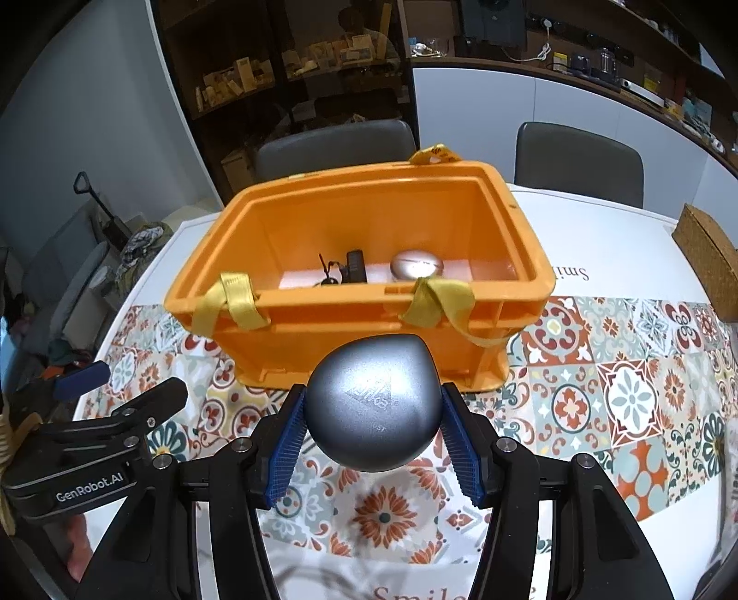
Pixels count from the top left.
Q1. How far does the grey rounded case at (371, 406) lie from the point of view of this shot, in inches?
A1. 3.7

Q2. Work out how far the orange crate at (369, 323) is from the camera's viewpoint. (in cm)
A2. 18.4

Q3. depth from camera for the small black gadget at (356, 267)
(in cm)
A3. 32.9

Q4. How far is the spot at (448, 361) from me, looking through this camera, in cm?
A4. 23.9

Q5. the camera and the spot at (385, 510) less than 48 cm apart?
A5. Yep.

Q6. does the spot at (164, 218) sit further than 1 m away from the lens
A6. Yep.

